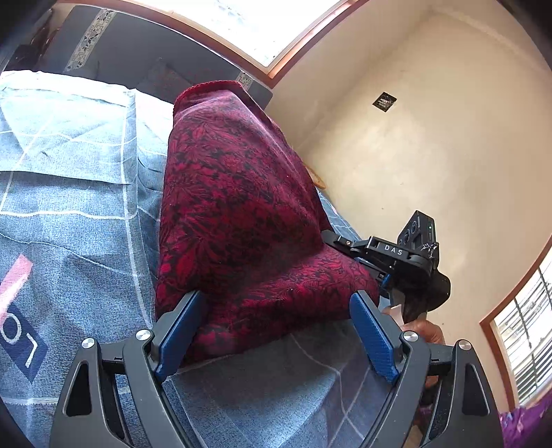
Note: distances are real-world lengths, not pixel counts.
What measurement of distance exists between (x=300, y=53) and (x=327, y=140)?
837 millimetres

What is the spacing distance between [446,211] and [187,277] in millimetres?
1618

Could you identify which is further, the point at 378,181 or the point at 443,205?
the point at 378,181

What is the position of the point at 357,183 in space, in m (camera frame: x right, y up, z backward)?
(0.652, 0.326, -1.616)

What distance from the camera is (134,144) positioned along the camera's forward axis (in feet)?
0.712

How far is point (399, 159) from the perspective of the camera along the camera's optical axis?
4.603 feet

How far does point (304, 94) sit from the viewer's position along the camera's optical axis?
62.95 inches

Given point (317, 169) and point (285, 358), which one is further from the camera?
point (317, 169)

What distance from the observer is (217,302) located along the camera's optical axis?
11.8 centimetres

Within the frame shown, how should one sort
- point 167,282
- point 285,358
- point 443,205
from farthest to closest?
point 443,205
point 285,358
point 167,282

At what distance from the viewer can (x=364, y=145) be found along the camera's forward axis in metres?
1.602

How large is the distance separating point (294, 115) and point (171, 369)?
1960mm

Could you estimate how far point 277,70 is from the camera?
1.369m

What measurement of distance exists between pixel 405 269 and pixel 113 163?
1.127 ft

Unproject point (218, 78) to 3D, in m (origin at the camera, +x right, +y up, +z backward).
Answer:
(-0.340, 0.867, -1.025)

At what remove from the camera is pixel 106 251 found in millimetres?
120

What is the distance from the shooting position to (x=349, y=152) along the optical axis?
1.689m
